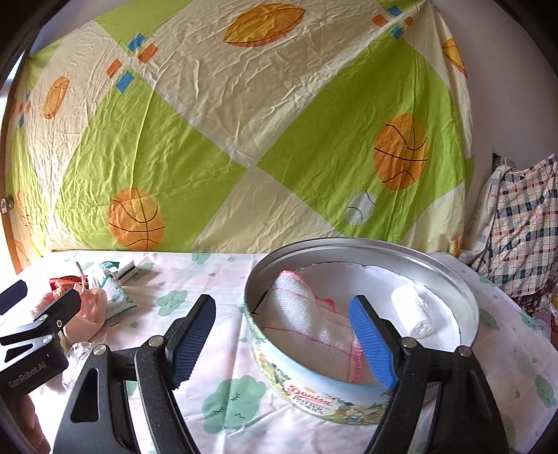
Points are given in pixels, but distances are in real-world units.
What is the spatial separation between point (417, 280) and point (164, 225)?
1.538ft

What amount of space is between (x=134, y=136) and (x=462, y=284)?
56.3 centimetres

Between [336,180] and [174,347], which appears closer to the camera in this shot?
[174,347]

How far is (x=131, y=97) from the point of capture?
0.857 ft

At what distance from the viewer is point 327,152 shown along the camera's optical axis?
1.192ft

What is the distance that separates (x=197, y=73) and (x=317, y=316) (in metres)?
0.408

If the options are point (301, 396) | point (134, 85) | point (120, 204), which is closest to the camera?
point (301, 396)

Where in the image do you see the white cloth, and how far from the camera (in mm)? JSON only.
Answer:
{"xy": [307, 314], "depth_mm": 185}

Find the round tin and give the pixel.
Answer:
(362, 352)

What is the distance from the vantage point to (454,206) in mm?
354

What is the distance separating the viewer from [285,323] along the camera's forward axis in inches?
7.21

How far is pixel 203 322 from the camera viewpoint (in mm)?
91

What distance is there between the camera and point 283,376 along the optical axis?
13.6 cm

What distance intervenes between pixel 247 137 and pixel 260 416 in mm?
372

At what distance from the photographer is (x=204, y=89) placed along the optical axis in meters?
0.280

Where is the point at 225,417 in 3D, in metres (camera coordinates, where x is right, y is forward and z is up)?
(-0.046, 0.127, -0.146)

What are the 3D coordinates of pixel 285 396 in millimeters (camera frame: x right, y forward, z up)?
(4, 147, -132)

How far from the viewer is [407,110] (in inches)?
12.42
